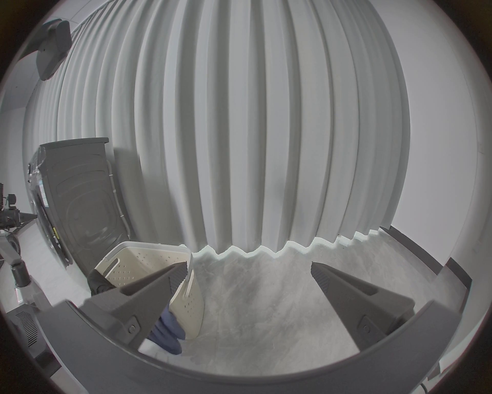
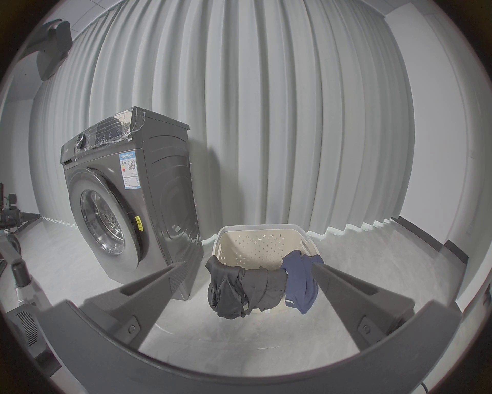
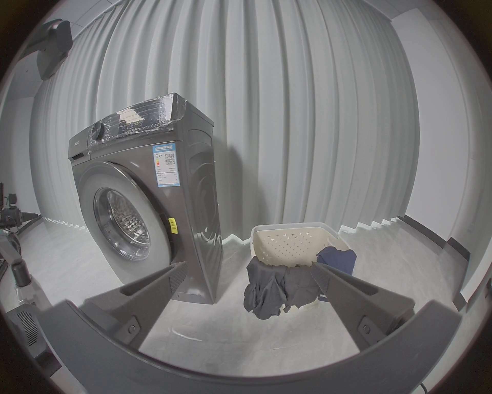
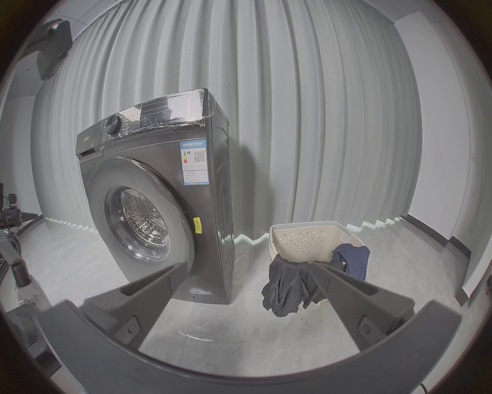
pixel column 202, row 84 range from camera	0.674 m.
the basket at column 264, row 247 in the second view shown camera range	0.655 m.
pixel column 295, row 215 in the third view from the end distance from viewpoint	1.021 m.
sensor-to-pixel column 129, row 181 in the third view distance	0.277 m.
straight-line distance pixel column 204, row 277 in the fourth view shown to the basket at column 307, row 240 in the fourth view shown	0.521 m.
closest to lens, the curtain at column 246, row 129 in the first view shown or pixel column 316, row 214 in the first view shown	The curtain at column 246, row 129 in the first view shown.
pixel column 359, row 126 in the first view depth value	0.648 m.
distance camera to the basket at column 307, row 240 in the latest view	0.645 m.
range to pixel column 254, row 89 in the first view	0.572 m.
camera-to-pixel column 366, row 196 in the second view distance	0.967 m.
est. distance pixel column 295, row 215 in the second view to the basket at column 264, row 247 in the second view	0.479 m.
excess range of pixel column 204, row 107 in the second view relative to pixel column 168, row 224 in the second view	0.292 m.
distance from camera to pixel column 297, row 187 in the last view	0.962 m.
